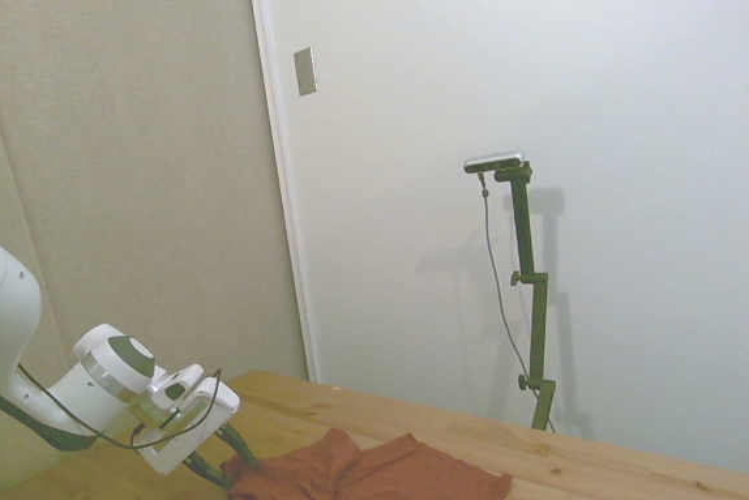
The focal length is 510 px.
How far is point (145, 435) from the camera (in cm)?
86.2
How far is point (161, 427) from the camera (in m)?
0.84
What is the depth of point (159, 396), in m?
0.81
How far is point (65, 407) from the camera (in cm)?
70.2
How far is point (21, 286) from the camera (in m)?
0.55
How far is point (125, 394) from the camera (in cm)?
73.4
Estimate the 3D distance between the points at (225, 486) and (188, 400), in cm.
17.8
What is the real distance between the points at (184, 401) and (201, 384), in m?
0.04
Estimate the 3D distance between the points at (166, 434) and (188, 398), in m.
0.09
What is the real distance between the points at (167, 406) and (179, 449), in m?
0.09
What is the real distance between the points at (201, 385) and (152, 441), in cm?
14.8
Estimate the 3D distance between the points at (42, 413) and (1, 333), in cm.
16.6
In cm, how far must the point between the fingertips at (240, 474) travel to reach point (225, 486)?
3.4
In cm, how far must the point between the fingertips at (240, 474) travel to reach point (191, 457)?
9.0
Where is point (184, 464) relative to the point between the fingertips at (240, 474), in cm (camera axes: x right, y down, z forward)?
-9.5, -2.0, -0.6
